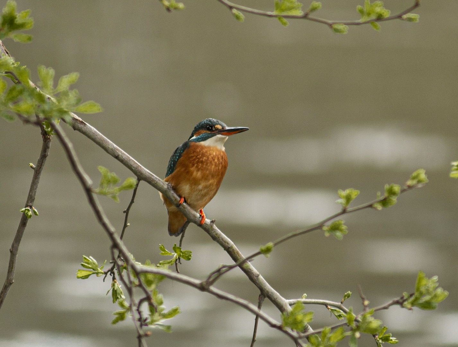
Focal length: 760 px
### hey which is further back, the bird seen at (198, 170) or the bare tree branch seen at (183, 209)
the bird

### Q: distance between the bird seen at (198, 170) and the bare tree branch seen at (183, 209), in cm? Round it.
13 cm

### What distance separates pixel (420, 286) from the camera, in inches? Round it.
19 in

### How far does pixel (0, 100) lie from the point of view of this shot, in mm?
429 mm

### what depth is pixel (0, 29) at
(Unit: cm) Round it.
45 cm

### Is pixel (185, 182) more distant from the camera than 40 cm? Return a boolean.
true

